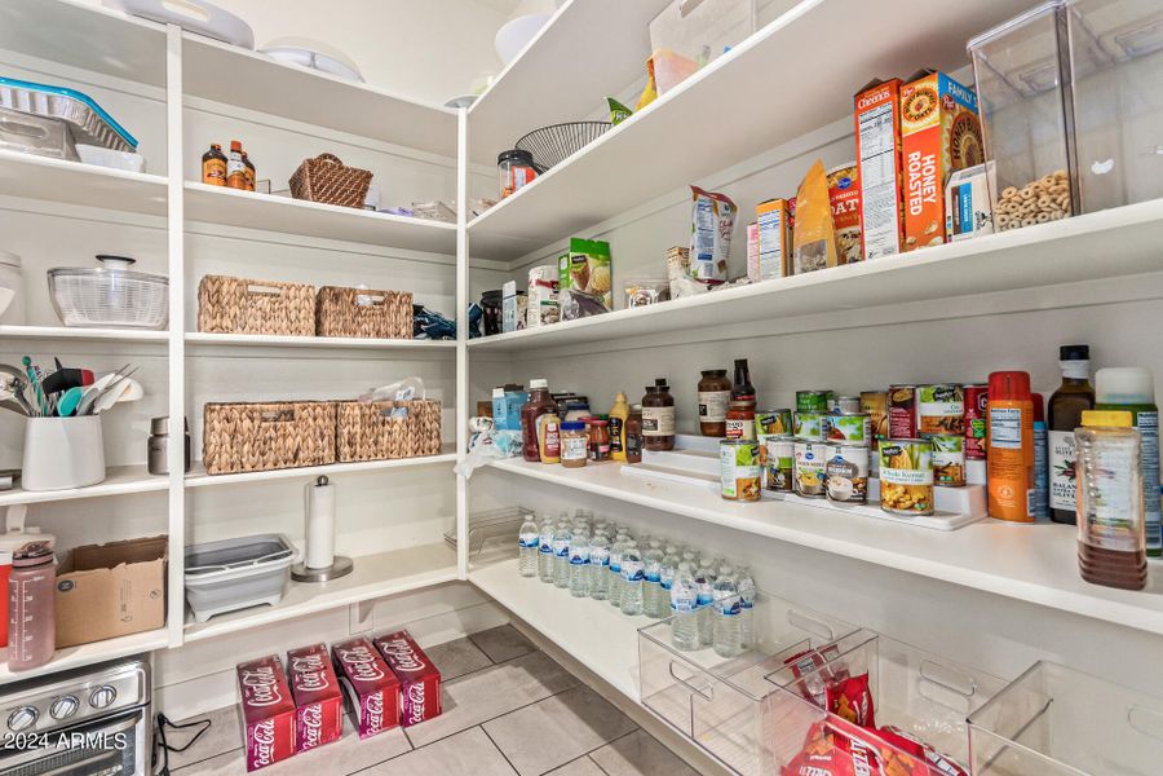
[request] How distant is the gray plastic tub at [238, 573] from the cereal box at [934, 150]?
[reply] about 78.6 inches
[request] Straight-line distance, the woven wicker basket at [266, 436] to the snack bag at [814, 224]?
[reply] about 62.8 inches
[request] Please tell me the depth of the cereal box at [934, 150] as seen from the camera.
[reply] about 40.7 inches
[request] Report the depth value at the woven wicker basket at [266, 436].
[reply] about 74.2 inches
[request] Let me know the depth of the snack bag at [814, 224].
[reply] about 47.3 inches
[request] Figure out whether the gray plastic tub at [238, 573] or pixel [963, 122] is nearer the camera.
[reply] pixel [963, 122]
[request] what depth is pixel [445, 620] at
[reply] about 98.3 inches
